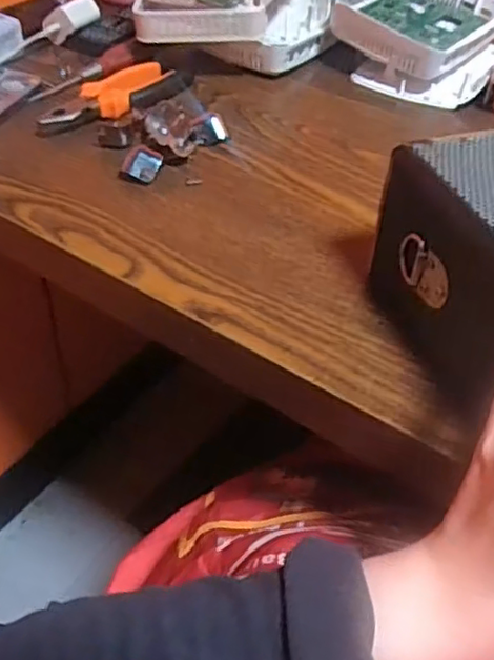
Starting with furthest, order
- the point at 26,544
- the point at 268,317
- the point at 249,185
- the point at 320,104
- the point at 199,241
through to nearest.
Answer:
the point at 26,544
the point at 320,104
the point at 249,185
the point at 199,241
the point at 268,317

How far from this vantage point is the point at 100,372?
1.105 m

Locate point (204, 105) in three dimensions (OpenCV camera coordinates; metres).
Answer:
(-0.036, -0.191, 0.564)

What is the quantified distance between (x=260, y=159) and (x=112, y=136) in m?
0.115

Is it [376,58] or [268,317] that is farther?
[376,58]

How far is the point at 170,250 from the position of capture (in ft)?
1.434

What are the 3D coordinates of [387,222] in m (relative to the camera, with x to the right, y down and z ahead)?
(0.081, -0.062, 0.384)

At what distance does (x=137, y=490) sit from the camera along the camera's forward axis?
1.169m

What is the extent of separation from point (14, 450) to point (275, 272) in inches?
29.35

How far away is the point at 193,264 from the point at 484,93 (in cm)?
33.7

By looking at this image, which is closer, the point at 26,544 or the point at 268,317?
the point at 268,317

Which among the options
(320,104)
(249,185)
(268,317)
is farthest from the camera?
(320,104)

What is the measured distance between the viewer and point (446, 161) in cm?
35.2

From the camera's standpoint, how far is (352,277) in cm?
42.4

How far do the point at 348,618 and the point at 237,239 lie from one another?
269mm

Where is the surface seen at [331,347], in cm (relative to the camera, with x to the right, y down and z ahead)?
(4.9, 1.0, 38.4)

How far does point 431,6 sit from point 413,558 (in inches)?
23.51

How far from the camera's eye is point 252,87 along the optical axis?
1.994ft

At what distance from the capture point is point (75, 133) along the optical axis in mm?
522

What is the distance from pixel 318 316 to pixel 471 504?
172 mm

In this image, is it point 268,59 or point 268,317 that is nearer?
point 268,317

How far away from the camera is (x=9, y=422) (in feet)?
3.216

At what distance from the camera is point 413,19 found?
0.649 metres
